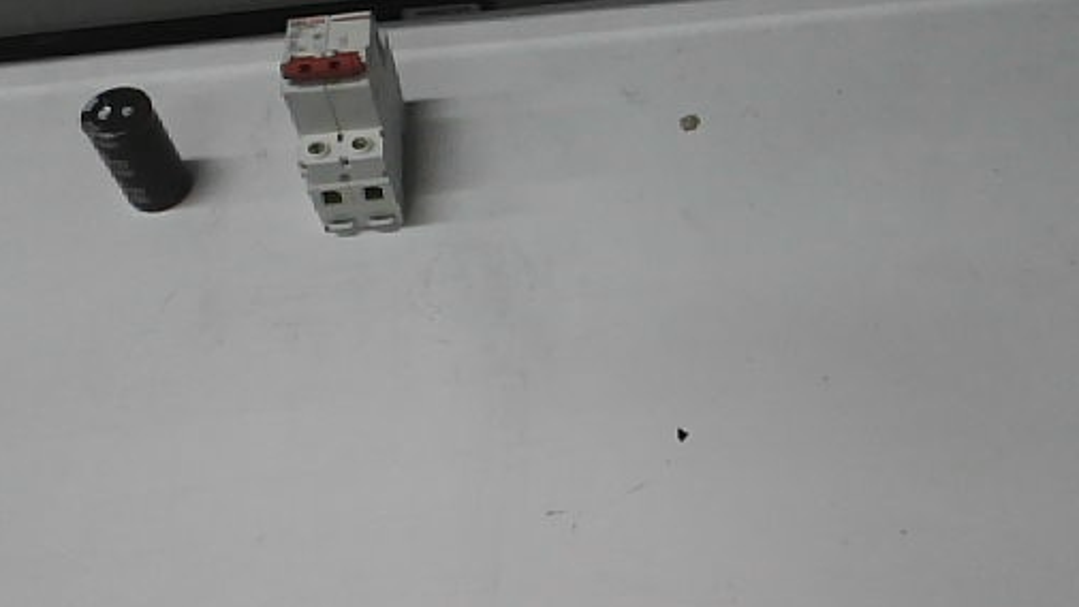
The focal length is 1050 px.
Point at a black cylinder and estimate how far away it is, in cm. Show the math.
Location: (120, 122)
Endpoints: (109, 167), (165, 131)
Size in the image = sqrt((165 - 109)^2 + (167 - 131)^2) = 67 px
Real size ≈ 2.8 cm
Distance from the camera = focal length * real size / size in the image = 1050 * 2.8 / 67 = 43.9 cm
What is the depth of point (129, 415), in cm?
42.0
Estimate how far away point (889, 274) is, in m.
0.427
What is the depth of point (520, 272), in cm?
44.2
